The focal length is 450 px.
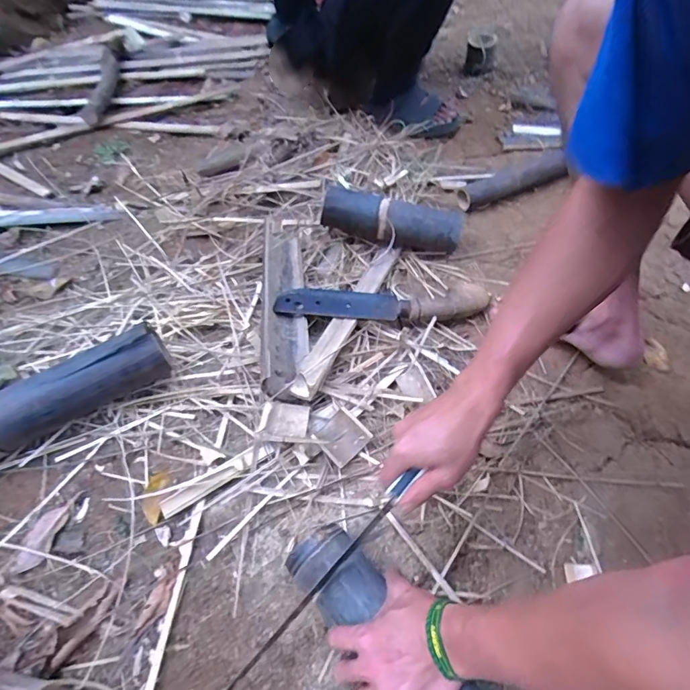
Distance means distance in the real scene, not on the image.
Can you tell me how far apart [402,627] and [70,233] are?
3.515 ft

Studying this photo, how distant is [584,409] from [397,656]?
0.452 meters

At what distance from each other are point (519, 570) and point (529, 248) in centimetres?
61.3

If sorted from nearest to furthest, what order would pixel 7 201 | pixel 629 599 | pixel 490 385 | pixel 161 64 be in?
1. pixel 629 599
2. pixel 490 385
3. pixel 7 201
4. pixel 161 64

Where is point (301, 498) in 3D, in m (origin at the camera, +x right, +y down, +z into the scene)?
(-0.059, 0.207, 0.605)

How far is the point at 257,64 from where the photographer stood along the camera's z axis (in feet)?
5.219

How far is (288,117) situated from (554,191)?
78.9 cm

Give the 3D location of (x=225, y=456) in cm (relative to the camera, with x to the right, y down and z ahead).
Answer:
(-17.2, 16.0, 64.3)

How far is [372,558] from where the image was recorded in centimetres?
56.3

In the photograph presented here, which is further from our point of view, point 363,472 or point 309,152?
point 309,152

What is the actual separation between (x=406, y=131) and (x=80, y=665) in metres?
1.163

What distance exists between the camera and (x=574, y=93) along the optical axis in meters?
0.502

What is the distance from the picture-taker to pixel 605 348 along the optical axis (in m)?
0.672

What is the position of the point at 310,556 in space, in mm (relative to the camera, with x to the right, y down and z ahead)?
(-38, 234, 495)

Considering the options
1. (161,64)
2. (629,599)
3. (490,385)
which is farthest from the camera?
(161,64)

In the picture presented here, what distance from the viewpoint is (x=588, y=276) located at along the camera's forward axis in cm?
39.4

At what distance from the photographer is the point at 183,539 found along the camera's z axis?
571 millimetres

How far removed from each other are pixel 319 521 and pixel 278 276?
0.442 m

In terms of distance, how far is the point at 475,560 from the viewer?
0.557 m

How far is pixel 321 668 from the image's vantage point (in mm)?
498

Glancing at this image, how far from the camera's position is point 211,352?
2.512ft

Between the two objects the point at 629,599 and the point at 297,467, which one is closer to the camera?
the point at 629,599
